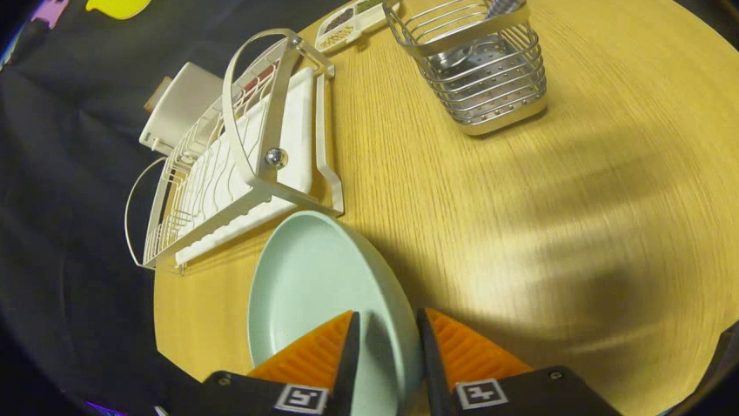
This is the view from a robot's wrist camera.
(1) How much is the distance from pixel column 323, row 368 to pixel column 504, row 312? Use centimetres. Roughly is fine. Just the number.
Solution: 11
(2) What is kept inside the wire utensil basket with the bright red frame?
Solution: The basket is silver, not red.
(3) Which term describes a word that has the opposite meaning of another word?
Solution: An antonym
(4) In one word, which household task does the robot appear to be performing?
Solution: Dishwashing
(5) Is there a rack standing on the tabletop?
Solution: Yes, a white rack is standing on the tabletop.
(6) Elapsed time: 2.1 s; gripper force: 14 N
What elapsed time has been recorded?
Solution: 2.1 s
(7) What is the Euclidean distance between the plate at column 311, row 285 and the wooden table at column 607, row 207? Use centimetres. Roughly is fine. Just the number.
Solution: 22
